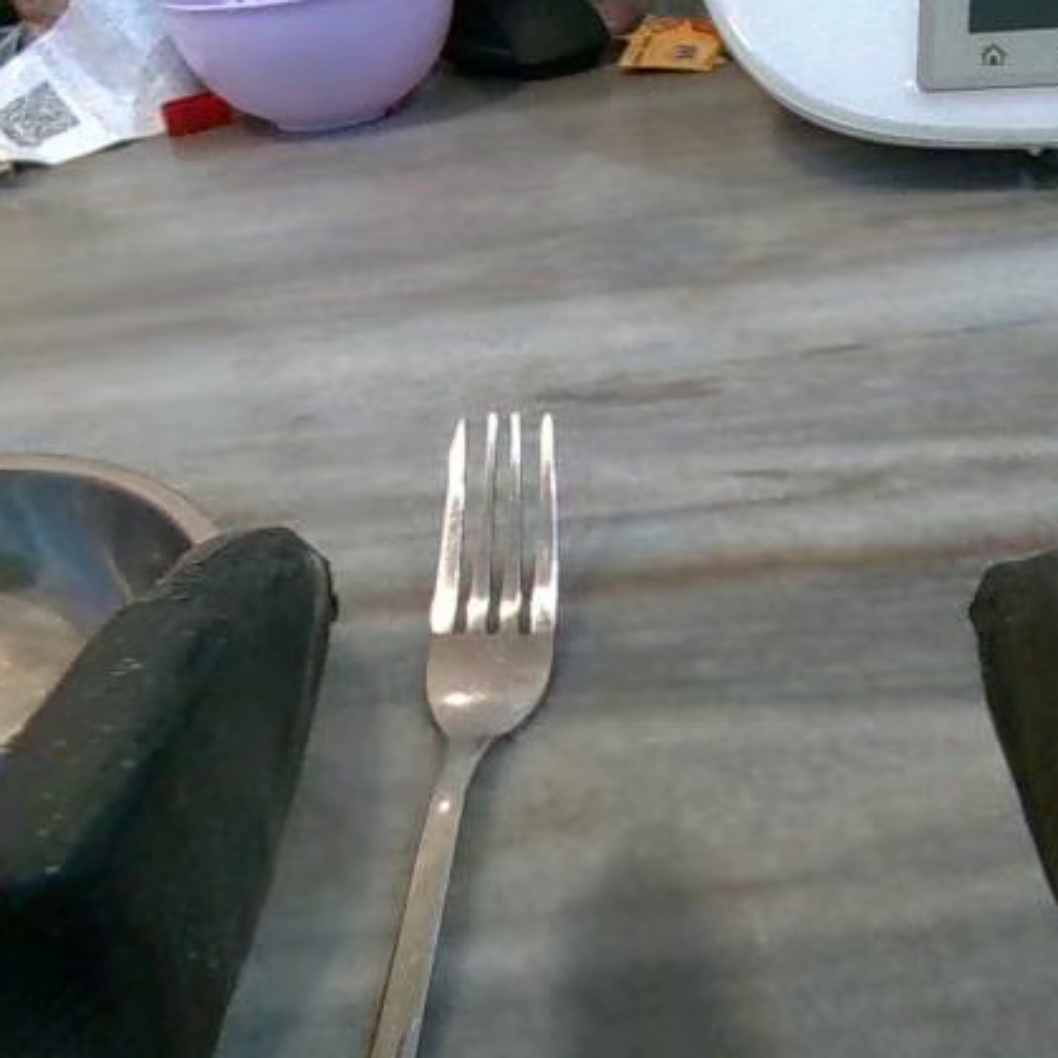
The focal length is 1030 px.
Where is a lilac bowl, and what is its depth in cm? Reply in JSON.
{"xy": [311, 41], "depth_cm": 44.6}
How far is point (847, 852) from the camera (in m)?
0.150
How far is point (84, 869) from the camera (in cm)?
5.7
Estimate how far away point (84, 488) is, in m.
0.194
